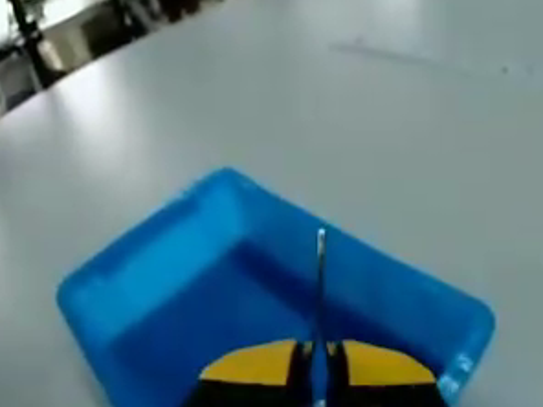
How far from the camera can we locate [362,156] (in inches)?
11.72

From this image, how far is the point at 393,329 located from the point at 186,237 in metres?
0.125

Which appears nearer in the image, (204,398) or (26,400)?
(204,398)

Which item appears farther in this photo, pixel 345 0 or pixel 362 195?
pixel 345 0

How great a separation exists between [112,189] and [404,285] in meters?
0.277

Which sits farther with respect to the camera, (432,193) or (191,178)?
(191,178)

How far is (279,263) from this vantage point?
228 mm

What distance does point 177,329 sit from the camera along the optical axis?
0.214 meters

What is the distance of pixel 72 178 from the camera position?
36.9 centimetres

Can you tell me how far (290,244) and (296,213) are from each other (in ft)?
0.084

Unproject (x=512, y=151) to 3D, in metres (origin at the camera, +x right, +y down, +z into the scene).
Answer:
(0.188, -0.037, 0.262)

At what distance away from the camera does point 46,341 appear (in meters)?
0.222

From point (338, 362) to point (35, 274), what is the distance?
275mm

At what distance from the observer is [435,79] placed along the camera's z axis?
1.204 feet

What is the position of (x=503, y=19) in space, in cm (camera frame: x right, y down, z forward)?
(35.4, -27.7, 47.0)

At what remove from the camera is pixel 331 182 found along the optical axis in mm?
284

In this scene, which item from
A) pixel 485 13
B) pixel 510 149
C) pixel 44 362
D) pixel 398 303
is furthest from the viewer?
pixel 485 13

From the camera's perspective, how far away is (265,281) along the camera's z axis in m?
0.226

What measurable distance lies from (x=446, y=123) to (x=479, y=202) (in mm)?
101

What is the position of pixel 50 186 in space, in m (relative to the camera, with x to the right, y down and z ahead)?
(-0.237, -0.011, 0.369)

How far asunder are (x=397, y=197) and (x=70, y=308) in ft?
0.699

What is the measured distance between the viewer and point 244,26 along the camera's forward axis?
636 millimetres

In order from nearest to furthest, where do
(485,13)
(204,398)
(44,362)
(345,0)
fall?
(204,398)
(44,362)
(485,13)
(345,0)
